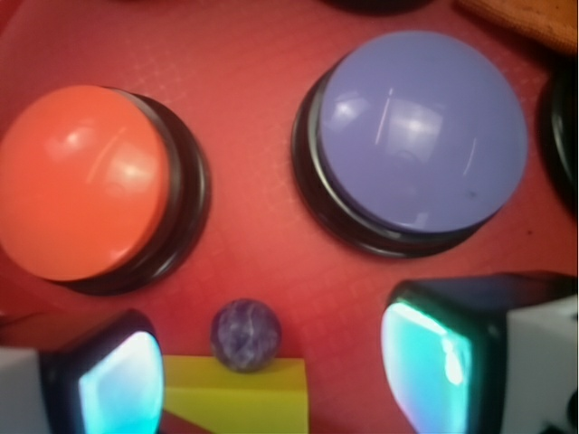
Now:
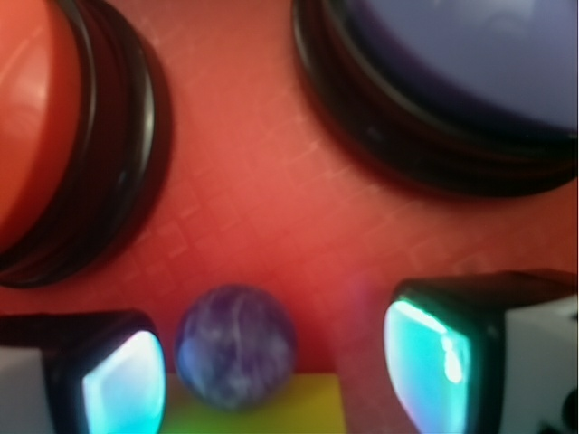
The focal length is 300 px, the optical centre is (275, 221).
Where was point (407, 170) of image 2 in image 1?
[349, 239]
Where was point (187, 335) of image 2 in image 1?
[221, 324]
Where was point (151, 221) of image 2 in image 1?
[191, 256]
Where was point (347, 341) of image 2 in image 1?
[311, 339]
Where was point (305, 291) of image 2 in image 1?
[287, 306]
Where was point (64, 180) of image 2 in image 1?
[155, 231]
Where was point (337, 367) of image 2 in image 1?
[304, 355]
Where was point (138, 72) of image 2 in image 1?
[197, 166]
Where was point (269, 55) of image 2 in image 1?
[274, 159]
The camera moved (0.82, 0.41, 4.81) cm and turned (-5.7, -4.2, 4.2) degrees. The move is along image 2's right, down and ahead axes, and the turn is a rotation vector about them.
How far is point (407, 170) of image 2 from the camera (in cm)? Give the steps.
Match in image 1: (349, 239)
Lens distortion: small
With the camera's turn undone = (349, 239) rotated by (5.7, 4.2, -4.2) degrees = (373, 203)
Shift in x = 373 − 407 = -34 px
Pixels from centre = 373 − 275 = 98 px
Depth = (focal length × move right − pixels from centre × move ahead) ÷ shift = (300 × 0.82 − 98 × 4.81) ÷ (-34) = (246 − 471.38) ÷ (-34) = -225.38 ÷ (-34) = 6.6 cm
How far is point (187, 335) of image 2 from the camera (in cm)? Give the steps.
Match in image 1: (221, 324)
Lens distortion: small
With the camera's turn undone = (221, 324) rotated by (5.7, 4.2, -4.2) degrees = (251, 294)
Shift in x = 251 − 187 = 64 px
Pixels from centre = 251 − 275 = -24 px
Depth = (focal length × move right − pixels from centre × move ahead) ÷ shift = (300 × 0.82 − (-24) × 4.81) ÷ 64 = (246 − (-115.44)) ÷ 64 = 361.44 ÷ 64 = 5.6 cm
